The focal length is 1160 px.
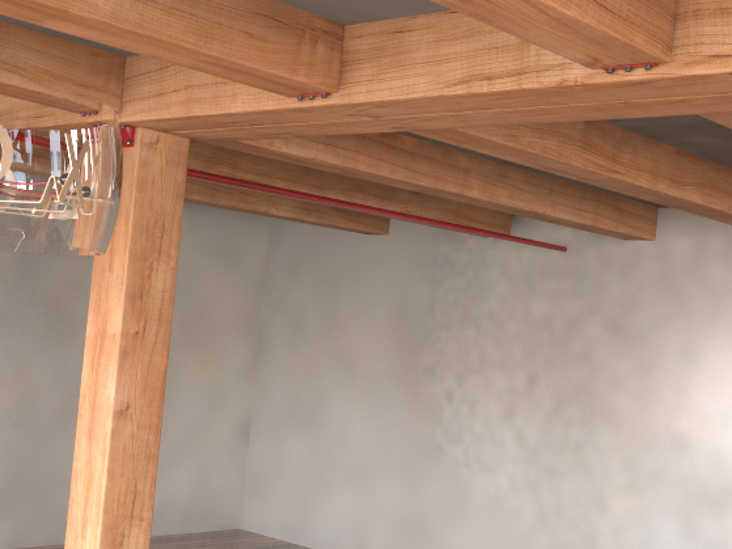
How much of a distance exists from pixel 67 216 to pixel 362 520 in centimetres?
952

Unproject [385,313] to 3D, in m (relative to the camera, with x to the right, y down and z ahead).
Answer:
(0.19, 0.38, 11.09)

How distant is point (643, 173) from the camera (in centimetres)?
618

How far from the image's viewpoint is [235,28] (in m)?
4.18

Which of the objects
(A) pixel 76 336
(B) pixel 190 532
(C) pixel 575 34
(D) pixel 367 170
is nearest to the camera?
(C) pixel 575 34

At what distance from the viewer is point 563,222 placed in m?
8.39

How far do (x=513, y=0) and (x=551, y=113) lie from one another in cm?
126

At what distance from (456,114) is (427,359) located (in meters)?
6.31

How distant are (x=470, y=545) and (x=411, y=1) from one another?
22.6 feet

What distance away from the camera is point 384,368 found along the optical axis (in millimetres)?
11032

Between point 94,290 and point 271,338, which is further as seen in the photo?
point 271,338

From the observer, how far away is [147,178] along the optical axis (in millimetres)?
5699

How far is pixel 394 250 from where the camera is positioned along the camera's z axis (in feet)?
36.4

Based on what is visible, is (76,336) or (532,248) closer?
(532,248)

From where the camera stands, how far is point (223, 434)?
474 inches

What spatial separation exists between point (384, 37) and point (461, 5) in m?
1.27

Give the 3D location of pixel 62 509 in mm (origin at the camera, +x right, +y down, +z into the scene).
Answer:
(-2752, 2136, 10762)

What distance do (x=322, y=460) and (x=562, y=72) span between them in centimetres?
814

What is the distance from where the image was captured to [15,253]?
1036 centimetres

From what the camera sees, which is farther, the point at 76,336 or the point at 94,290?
the point at 76,336

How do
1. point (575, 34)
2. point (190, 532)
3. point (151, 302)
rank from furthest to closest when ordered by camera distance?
point (190, 532)
point (151, 302)
point (575, 34)

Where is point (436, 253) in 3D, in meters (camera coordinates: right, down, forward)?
(0.66, -0.19, 10.71)

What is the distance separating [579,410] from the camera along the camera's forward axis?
31.0ft
